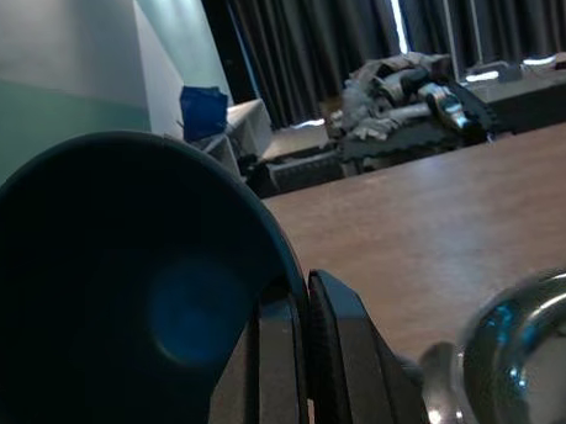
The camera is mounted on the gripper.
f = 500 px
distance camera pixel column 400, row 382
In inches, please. 3.0
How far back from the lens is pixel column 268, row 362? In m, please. 0.077
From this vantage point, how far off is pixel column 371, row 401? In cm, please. 7.1
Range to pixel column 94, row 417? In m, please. 0.135
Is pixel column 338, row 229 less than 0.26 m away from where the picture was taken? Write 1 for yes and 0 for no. 0
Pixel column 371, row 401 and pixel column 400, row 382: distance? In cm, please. 0.7
